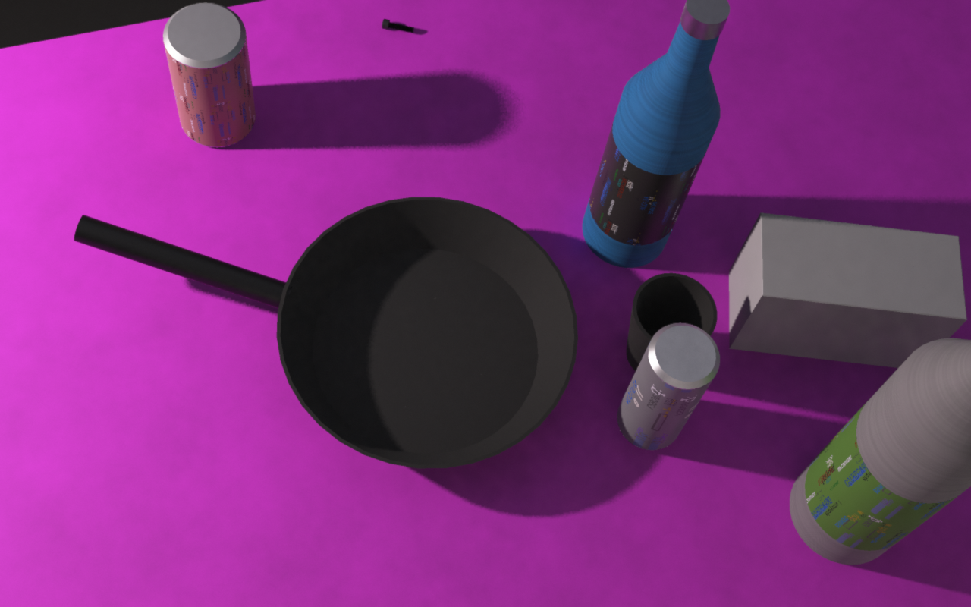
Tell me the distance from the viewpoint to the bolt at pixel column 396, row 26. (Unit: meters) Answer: approximately 1.207 meters
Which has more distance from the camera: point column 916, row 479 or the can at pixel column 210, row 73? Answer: the can at pixel column 210, row 73
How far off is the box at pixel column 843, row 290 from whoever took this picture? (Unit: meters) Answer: approximately 1.013 meters
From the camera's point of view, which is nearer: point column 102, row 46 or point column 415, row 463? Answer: point column 415, row 463
